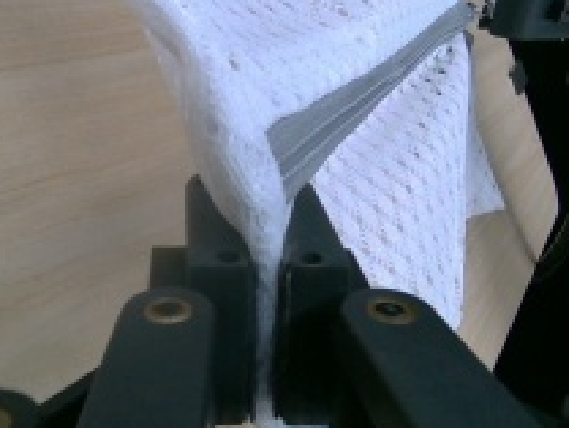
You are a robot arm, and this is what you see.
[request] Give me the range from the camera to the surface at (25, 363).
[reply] 11.5 cm.
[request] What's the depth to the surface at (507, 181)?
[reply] 43.6 cm.
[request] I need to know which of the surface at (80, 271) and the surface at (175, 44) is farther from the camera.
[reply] The surface at (80, 271).
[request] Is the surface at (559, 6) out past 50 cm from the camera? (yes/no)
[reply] No.
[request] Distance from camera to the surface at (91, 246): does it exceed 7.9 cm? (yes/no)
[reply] Yes.
